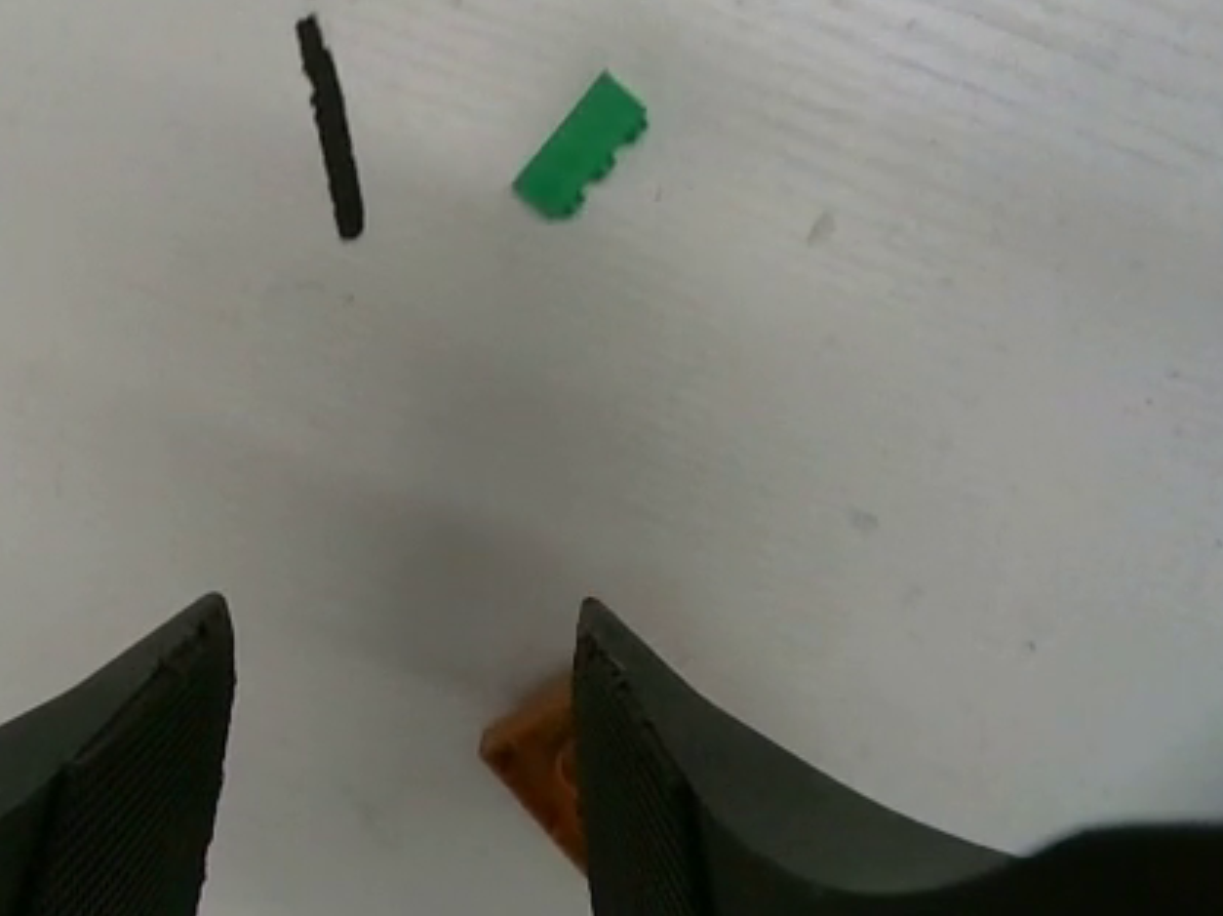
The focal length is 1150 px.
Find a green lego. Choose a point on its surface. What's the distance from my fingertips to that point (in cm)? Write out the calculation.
Where the fingertips would meet: at (399, 628), depth: about 14.9 cm
Green lego: at (607, 118), depth: about 18.9 cm
Forward = object depth - fingertip depth = 18.9 - 14.9 = 4.0 cm
Right of the fingertips: about 3.2 cm
Down from the fingertips: about -8.0 cm
Total distance = sqrt(forward^2 + right^2 + down^2) = sqrt(4.0^2 + 3.2^2 + (-8.0)^2) = 9.5 cm
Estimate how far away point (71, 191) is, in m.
0.21
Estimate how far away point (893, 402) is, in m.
0.20
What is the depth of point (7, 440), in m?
0.23
